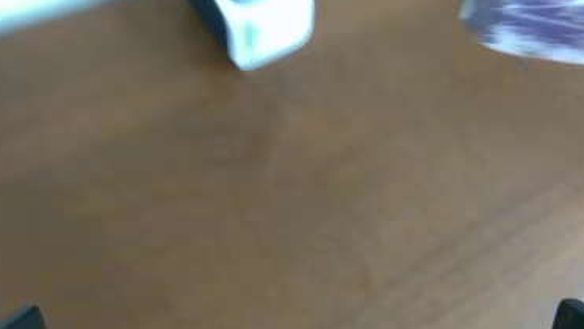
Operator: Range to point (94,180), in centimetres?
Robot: 41 cm
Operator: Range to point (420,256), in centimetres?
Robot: 42 cm
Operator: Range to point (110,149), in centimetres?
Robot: 42 cm
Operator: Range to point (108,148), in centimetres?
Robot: 42 cm
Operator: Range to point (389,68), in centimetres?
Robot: 51 cm
